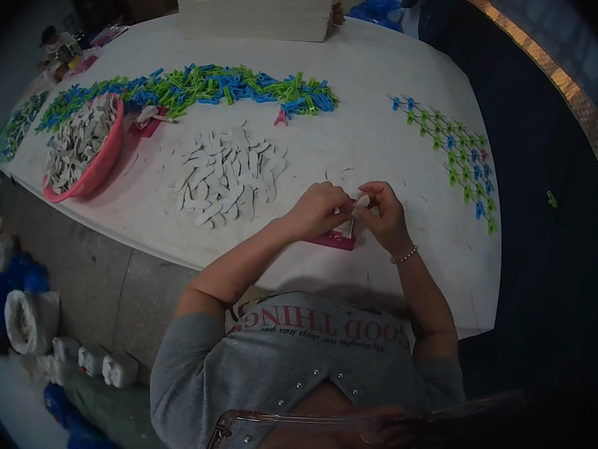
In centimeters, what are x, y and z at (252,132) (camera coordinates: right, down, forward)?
(-10.9, -21.4, 50.2)

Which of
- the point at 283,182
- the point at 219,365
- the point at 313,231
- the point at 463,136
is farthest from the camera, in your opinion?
the point at 463,136

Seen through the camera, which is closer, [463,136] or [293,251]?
[293,251]

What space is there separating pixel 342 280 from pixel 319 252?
0.07 metres

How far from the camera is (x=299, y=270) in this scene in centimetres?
42.3

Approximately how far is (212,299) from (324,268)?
21.2 centimetres

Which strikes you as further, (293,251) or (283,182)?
(283,182)

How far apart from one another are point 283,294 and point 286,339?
0.07 m

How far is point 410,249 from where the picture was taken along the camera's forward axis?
1.114 ft

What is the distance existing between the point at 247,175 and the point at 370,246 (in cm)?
28.9

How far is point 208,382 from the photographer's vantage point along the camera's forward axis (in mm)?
167

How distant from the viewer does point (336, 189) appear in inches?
14.72

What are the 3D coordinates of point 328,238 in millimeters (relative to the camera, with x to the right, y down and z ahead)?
(54, 25, 412)

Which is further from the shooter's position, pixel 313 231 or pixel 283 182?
pixel 283 182

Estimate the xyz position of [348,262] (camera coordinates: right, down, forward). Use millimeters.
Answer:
(96, 73, 438)

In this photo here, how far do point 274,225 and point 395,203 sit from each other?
19.7 cm

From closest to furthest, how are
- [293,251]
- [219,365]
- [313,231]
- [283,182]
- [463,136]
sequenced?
1. [219,365]
2. [313,231]
3. [293,251]
4. [283,182]
5. [463,136]

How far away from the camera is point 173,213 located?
0.44 meters

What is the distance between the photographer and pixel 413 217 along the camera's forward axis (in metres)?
0.47

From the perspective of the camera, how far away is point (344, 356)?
22.6 cm

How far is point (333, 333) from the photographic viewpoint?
25.1 cm

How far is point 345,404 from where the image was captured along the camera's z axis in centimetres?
17.1

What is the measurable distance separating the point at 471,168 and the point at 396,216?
1.378 feet
